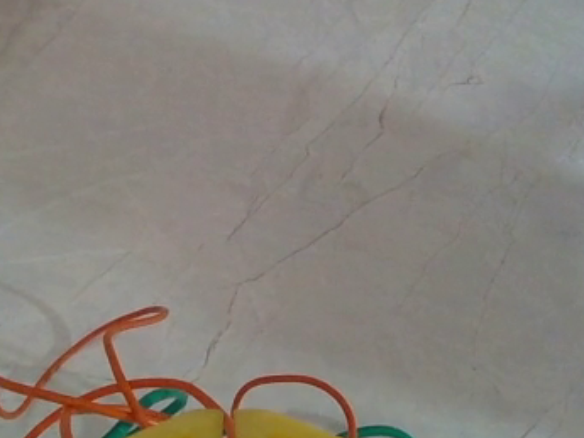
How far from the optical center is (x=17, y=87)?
22.3 centimetres

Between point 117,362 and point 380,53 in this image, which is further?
point 380,53

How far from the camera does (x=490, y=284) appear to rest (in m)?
0.245

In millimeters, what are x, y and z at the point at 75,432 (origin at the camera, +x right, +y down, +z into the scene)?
(-60, 59, 181)

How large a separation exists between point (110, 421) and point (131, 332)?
27 mm

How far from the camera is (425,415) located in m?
0.216

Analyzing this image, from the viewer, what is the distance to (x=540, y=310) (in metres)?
0.246

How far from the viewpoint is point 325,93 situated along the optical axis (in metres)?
0.262

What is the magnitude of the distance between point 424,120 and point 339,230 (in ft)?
0.216

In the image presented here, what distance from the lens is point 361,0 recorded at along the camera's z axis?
29.1 cm

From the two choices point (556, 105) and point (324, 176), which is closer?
point (324, 176)

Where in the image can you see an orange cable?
[281, 379]

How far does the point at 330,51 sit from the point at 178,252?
11.2cm

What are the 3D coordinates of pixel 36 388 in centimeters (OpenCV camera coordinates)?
(-7.2, 4.8, 18.3)

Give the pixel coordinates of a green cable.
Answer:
(114, 433)

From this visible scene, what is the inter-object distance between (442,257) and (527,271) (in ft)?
0.110

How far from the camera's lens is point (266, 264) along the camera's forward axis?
0.222 metres

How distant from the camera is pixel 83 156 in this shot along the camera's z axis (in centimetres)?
21.9

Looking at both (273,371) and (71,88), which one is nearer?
(273,371)
